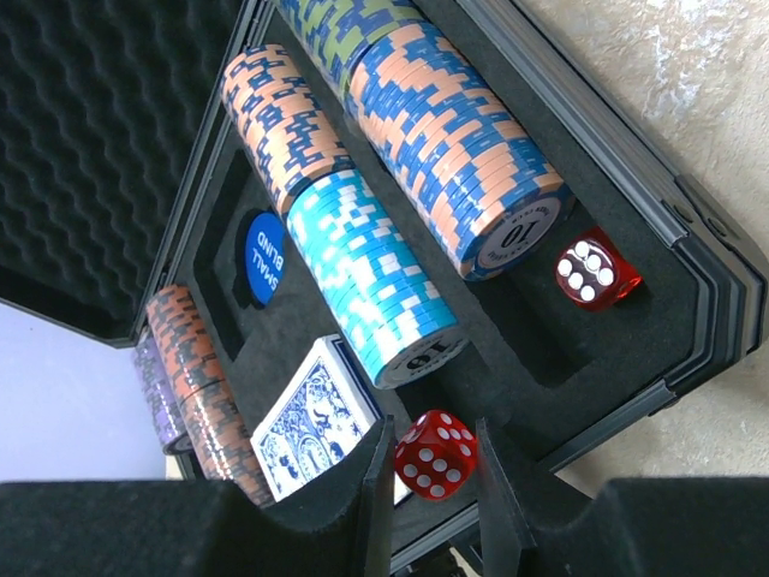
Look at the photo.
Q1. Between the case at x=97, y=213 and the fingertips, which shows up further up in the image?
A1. the case at x=97, y=213

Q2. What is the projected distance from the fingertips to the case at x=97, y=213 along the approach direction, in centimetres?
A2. 18.7 cm

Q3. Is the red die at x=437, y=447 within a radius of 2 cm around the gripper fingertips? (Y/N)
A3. Y

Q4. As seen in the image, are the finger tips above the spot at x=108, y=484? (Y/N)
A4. Y

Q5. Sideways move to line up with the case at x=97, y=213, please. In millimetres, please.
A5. left by 209 mm

